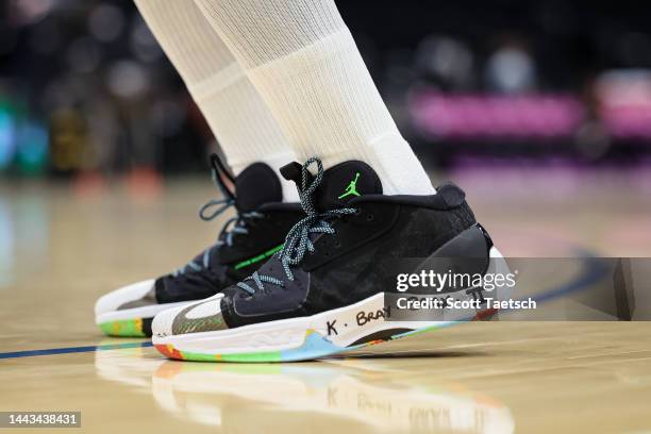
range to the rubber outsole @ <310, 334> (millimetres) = 1448
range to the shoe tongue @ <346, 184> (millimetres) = 1482
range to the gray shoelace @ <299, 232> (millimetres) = 1506
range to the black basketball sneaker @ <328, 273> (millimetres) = 1474
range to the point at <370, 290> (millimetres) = 1467
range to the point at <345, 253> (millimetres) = 1481
